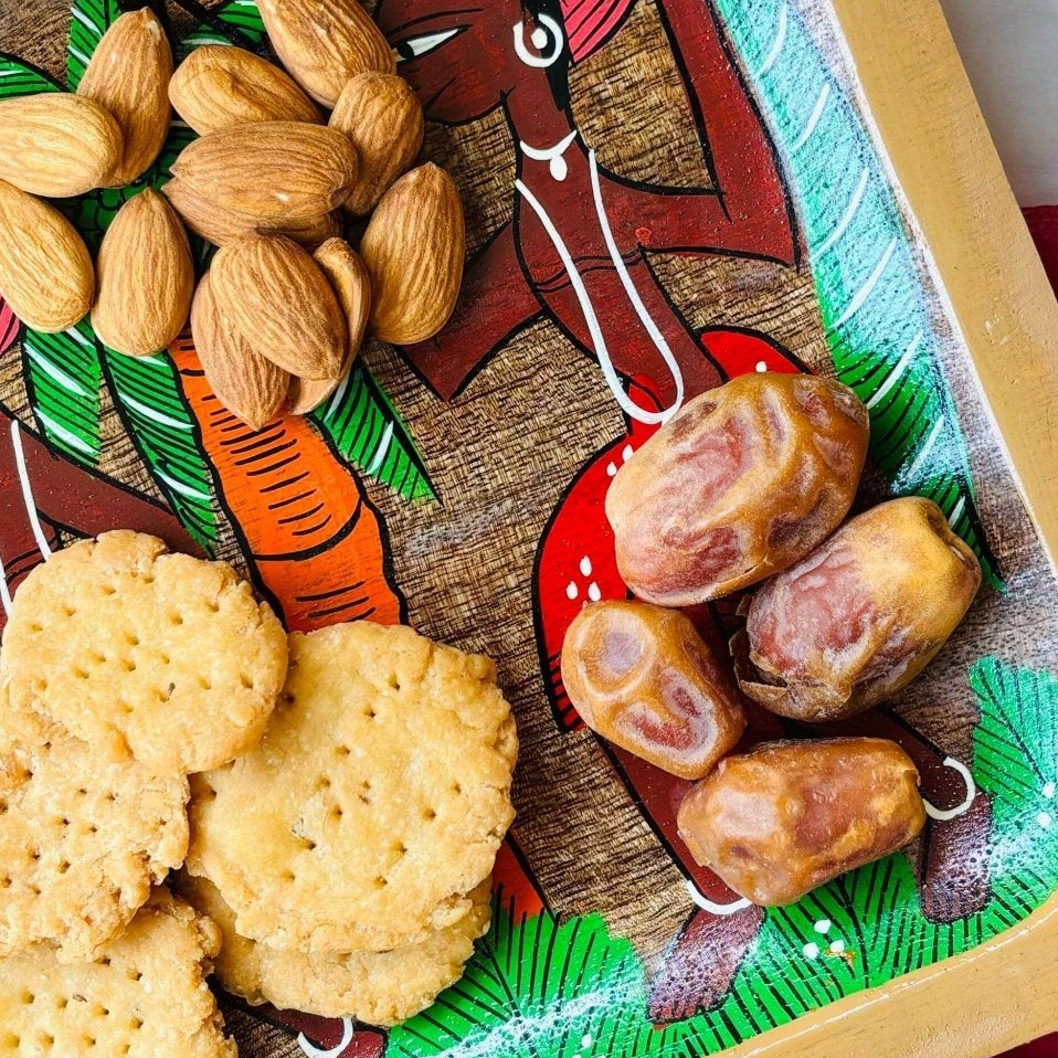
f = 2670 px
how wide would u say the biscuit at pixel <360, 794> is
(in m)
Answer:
about 0.050 m
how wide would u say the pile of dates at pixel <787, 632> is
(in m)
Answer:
about 0.054 m
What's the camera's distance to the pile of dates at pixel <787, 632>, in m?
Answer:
about 0.366 m
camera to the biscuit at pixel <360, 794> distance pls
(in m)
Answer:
about 0.373 m
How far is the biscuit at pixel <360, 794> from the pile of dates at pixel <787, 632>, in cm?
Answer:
about 6.4 cm
